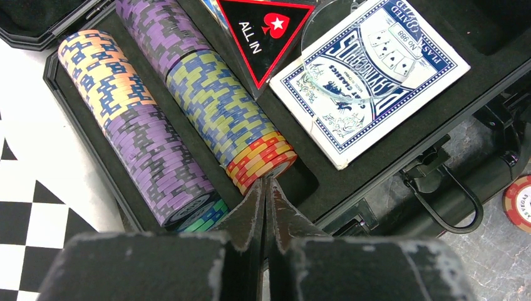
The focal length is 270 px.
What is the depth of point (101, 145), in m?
0.179
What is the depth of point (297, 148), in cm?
15.9
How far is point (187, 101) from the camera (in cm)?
15.7
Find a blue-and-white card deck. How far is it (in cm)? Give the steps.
Position in the image: (345, 128)
Endpoints: (302, 126), (430, 25)
Apparent size = sqrt((430 - 302)^2 + (126 - 25)^2) = 163 px
True size ≈ 9.0 cm
Distance from the camera = focal length * true size / apparent size = 270 * 9.0 / 163 = 14.9 cm
